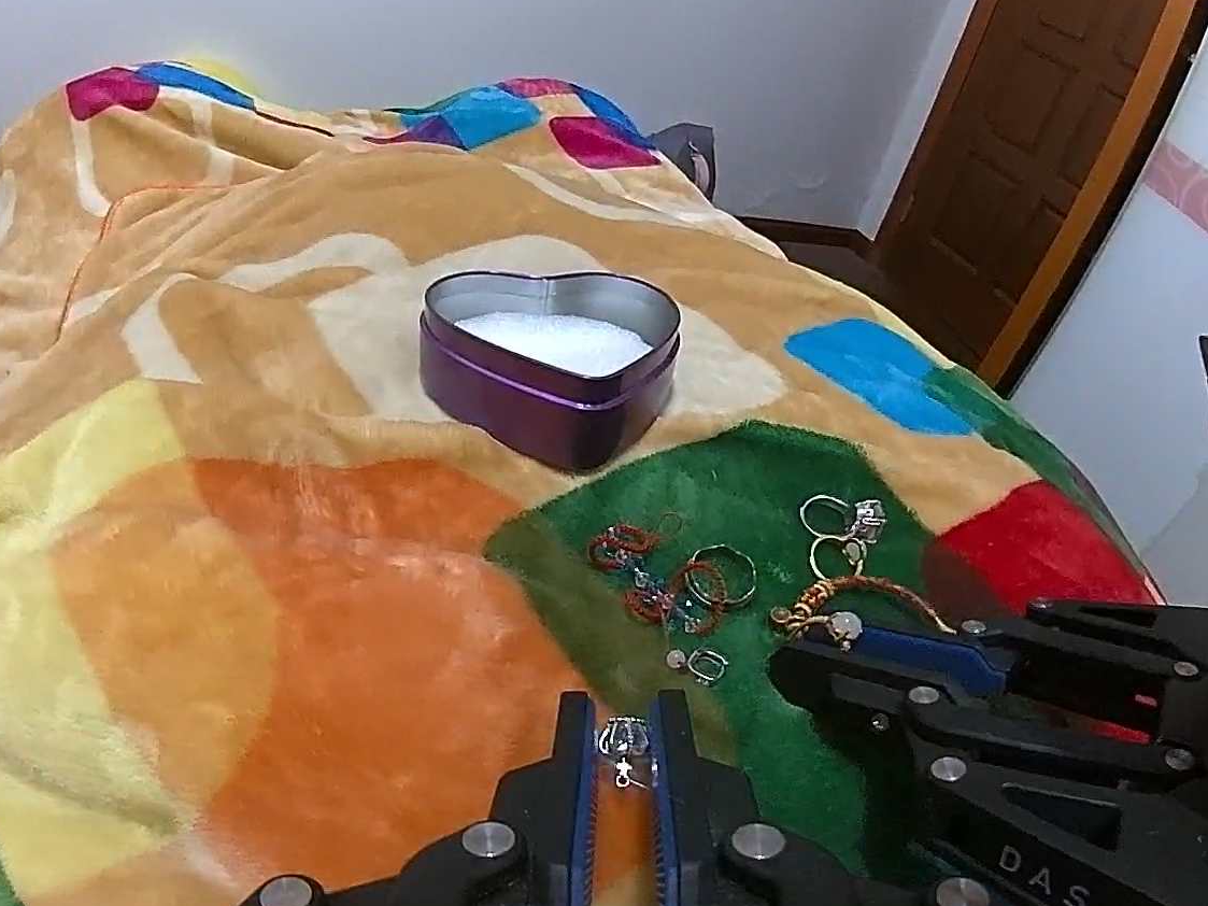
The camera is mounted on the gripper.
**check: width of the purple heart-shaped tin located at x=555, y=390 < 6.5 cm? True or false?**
False

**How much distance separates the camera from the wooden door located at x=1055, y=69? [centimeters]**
118 cm

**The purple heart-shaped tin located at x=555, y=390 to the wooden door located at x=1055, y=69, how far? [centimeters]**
203 cm

